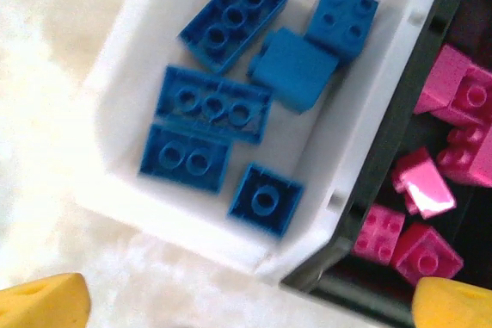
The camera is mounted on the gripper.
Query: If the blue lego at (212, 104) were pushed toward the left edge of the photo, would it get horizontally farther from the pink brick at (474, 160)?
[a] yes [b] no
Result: [a]
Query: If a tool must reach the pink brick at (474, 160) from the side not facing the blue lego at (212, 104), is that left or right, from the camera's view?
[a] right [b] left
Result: [a]
